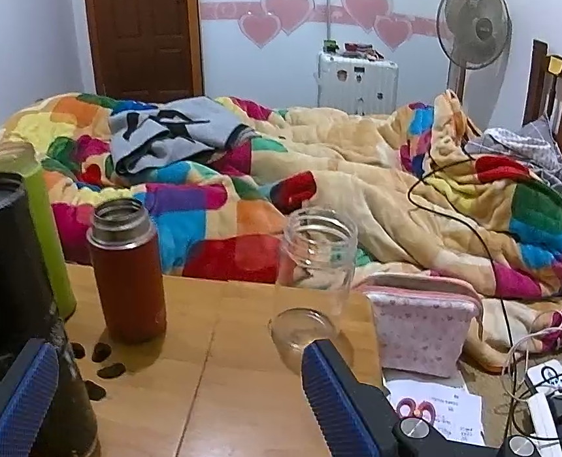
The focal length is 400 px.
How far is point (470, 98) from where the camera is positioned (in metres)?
2.06

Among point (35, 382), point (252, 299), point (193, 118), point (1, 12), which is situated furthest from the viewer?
point (1, 12)

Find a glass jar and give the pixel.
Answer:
[316, 269]

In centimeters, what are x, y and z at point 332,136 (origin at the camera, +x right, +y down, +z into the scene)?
(14.7, -24.9, 108.7)

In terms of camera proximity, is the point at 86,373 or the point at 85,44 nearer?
the point at 86,373

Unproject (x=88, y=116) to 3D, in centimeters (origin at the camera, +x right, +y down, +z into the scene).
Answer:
(-56.1, -34.7, 107.9)

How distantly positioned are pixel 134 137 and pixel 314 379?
867 millimetres

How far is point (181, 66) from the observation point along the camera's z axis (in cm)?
264.8

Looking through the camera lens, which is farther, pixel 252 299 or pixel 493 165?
pixel 493 165

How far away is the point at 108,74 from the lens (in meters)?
2.66

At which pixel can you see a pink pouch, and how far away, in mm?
[424, 327], 533 mm

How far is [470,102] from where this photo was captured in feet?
6.79

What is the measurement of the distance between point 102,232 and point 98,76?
2.89m

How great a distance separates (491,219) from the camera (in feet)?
2.37

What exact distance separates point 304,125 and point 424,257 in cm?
61.7

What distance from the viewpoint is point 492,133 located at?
0.78 m

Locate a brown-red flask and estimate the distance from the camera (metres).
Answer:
(128,278), 0.312 metres

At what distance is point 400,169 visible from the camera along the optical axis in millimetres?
1012

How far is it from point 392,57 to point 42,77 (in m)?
2.10

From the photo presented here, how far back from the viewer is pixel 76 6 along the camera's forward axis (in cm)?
234.9
